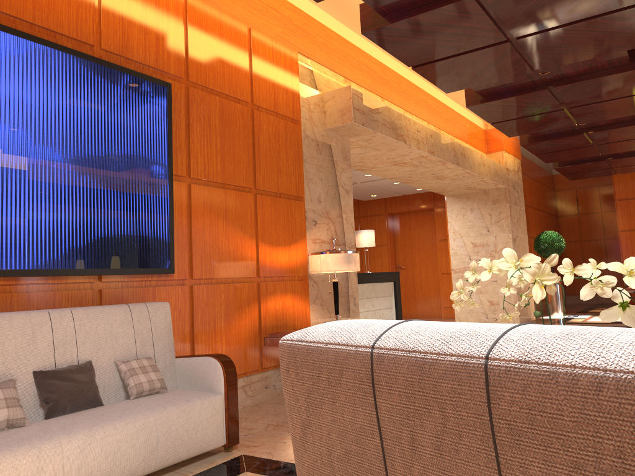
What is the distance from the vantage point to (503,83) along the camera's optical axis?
688 centimetres

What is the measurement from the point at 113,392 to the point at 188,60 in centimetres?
263

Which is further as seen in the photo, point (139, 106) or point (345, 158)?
point (345, 158)

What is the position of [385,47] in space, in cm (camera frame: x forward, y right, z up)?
(541, 67, 166)

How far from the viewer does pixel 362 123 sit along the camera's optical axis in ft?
20.3

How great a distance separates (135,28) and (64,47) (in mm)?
701

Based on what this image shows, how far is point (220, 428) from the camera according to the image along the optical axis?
131 inches

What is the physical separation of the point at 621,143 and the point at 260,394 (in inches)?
337

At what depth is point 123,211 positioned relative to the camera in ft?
12.2

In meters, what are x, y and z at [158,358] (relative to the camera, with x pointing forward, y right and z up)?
(3.51, -1.01, -0.91)

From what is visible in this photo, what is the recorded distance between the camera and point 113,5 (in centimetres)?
391

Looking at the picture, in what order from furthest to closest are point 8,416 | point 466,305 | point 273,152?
point 466,305
point 273,152
point 8,416

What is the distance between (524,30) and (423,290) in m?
9.29

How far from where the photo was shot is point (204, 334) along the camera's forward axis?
4294 millimetres

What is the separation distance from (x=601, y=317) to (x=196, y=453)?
230 cm

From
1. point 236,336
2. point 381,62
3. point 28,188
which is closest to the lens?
point 28,188

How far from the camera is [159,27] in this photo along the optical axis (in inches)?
167

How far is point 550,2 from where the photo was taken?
15.3ft

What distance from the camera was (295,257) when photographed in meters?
5.39

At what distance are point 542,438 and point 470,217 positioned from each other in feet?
37.5

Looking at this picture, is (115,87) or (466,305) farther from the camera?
(466,305)

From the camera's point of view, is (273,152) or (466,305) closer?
(273,152)

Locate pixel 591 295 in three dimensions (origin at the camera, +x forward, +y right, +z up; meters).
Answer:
(2.02, 1.01, -0.29)
